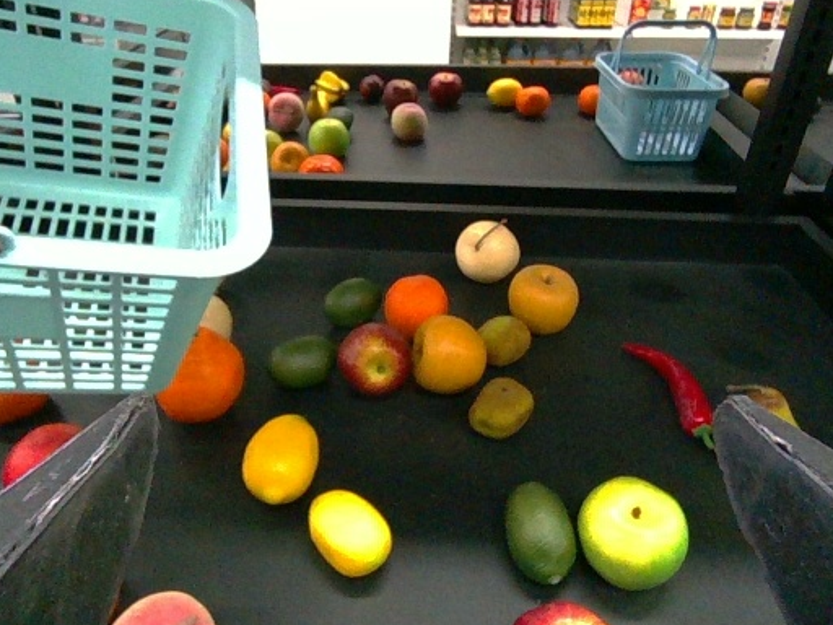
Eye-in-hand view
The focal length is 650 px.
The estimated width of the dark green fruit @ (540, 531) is 5.7 cm.
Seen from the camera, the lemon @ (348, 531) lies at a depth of 53.0 cm.
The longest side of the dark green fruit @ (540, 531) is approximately 8.0 cm.
